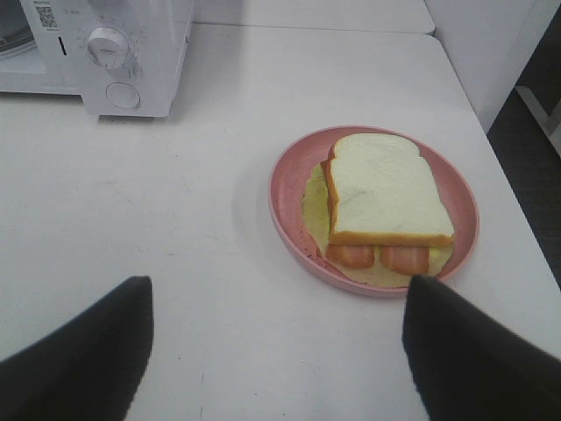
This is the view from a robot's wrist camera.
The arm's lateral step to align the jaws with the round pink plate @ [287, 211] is 1.3 cm right.
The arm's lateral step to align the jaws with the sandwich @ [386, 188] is 10.5 cm right.
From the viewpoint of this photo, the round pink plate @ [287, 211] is 44.2 cm away.
